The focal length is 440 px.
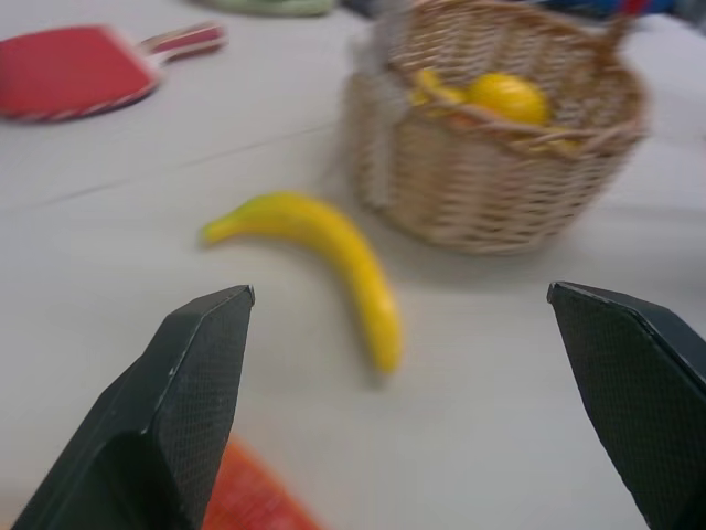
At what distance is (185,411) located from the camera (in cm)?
6.4

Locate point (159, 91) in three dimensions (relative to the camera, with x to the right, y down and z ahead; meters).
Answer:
(-0.182, -0.167, 0.413)

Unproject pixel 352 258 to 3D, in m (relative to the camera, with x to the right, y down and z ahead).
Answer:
(0.001, -0.004, 0.256)

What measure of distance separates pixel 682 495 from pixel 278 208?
24.2 centimetres

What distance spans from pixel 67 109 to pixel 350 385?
13.17 inches

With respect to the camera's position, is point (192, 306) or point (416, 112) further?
point (416, 112)

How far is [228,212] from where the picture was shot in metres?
0.308

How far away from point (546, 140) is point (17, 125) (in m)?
0.399

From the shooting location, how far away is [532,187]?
241 millimetres

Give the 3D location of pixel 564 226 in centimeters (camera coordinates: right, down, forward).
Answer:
(13.3, -2.4, 27.2)

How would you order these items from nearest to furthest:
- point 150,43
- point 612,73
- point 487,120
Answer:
point 487,120 → point 612,73 → point 150,43

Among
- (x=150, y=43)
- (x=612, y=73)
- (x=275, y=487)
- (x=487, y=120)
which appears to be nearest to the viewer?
(x=275, y=487)

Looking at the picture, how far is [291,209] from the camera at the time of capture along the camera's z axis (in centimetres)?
27.1

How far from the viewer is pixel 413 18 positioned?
34.1 centimetres

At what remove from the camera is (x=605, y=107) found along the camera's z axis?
1.091 feet

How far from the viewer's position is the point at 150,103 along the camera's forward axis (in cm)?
39.8

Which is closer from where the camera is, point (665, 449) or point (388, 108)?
point (665, 449)

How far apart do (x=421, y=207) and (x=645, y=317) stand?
0.202 metres

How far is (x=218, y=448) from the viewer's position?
0.076 metres

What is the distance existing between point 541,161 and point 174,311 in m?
0.211

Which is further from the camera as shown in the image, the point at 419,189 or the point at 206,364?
the point at 419,189

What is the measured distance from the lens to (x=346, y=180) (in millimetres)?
354

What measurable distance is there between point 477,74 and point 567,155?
19.5 cm
